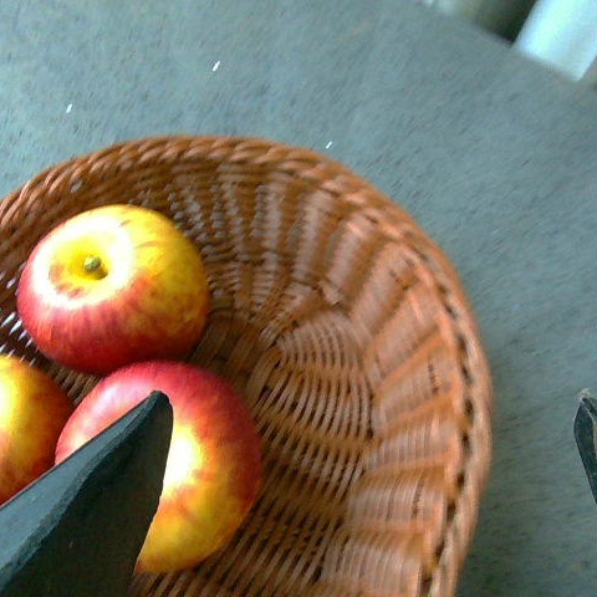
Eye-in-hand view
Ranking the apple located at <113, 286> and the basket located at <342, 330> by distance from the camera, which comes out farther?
the basket

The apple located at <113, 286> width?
8.0 cm

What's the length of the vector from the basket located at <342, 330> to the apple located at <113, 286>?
11.6 cm

